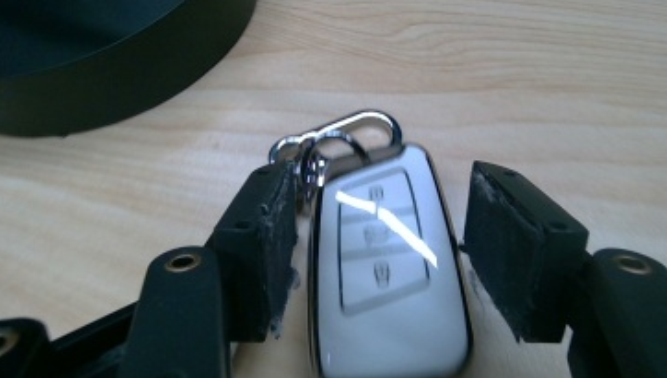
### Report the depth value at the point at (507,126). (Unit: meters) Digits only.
0.138

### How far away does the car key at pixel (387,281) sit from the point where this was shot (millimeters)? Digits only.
85

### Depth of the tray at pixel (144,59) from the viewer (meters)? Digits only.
0.138

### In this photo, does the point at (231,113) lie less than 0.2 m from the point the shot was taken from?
Yes

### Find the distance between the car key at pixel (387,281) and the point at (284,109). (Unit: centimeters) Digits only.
8.7

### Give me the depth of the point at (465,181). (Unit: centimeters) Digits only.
12.9

